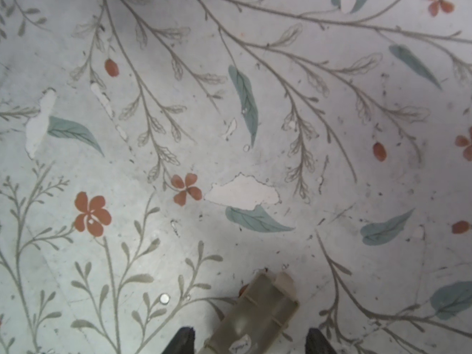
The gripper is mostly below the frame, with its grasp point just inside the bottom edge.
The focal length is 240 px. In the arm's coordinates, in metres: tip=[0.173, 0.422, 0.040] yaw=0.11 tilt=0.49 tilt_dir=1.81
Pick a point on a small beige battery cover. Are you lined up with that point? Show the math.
Small beige battery cover: at (245, 345)
Where the gripper would land: (248, 325)
Offset right in the picture ≈ -0.001 m
Offset up in the picture ≈ -0.010 m
Picture right, in the arm's axes = (cos(yaw), sin(yaw)) = (cos(0.11), sin(0.11)) = (0.994, 0.110)
Picture up, in the arm's axes = (-sin(yaw), cos(yaw)) = (-0.110, 0.994)
Move = offset right × picture right + offset up × picture up = -0.001 × (0.994, 0.110) + (-0.010) × (-0.110, 0.994) = (0.000, -0.010) m
Target = tip + move = (0.173, 0.422) + (0.000, -0.010) = (0.173, 0.412) m
Length of the move = √(0.000² + (-0.010)²) = 0.010 m
Lined up (within 0.02 m)? 0.010 < 0.02, so yes
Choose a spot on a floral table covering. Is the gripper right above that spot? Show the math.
Floral table covering: at (391, 164)
Where the gripper would land: (248, 325)
Offset right in the picture ≈ 0.066 m
Offset up in the picture ≈ 0.068 m
Picture right, in the arm's axes = (cos(yaw), sin(yaw)) = (cos(0.11), sin(0.11)) = (0.994, 0.110)
Picture up, in the arm's axes = (-sin(yaw), cos(yaw)) = (-0.110, 0.994)
Move = offset right × picture right + offset up × picture up = 0.066 × (0.994, 0.110) + 0.068 × (-0.110, 0.994) = (0.058, 0.075) m
Target = tip + move = (0.173, 0.422) + (0.058, 0.075) = (0.231, 0.497) m
Length of the move = √(0.058² + 0.075²) = 0.095 m
Lined up (within 0.02 m)? 0.095 ≥ 0.02, so no
